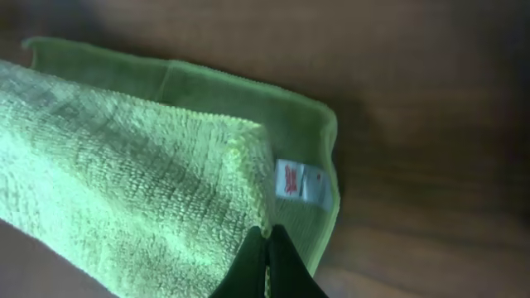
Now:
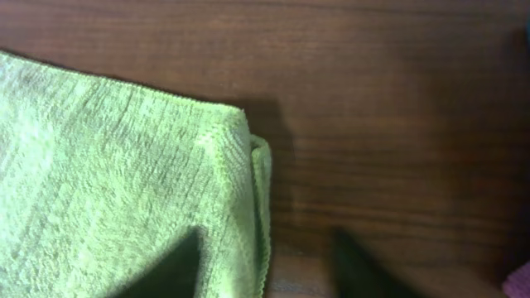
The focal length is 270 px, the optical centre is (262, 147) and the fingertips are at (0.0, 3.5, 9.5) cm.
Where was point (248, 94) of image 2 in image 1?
[331, 80]
